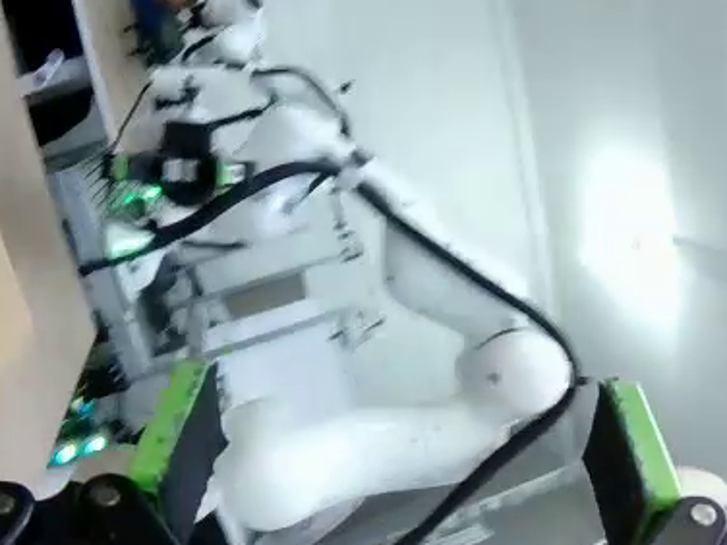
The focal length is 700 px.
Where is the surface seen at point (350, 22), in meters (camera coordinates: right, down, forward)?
(-0.060, -1.210, 3.259)

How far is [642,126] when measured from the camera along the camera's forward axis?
8.325ft

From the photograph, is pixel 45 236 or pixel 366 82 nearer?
pixel 45 236

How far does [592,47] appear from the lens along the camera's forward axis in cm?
268.9

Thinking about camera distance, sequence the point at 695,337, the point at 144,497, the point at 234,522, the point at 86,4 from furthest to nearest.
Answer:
the point at 695,337, the point at 86,4, the point at 234,522, the point at 144,497

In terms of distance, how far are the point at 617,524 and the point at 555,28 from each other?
311.2 centimetres

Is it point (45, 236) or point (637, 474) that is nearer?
point (637, 474)

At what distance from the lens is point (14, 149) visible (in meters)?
0.789

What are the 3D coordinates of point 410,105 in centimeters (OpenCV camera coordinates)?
(23.9, -83.5, 344.6)

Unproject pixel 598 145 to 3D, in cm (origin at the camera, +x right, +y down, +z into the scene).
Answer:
(102.1, -53.7, 289.9)

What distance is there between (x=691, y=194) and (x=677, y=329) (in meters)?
0.615

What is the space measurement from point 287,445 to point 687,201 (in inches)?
82.56

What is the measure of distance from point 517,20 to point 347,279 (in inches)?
59.76

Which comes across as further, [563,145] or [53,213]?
[563,145]

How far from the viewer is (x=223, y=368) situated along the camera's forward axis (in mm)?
1959

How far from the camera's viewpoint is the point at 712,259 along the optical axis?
2338mm

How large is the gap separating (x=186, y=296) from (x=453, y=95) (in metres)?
1.808

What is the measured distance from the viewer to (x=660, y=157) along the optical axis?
97.78 inches

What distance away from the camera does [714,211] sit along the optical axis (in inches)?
88.96

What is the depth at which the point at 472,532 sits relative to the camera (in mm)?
3375

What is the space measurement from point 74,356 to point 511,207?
3.150 meters

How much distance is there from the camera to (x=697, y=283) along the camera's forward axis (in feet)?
8.126

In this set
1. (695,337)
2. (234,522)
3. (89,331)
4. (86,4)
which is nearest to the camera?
(234,522)
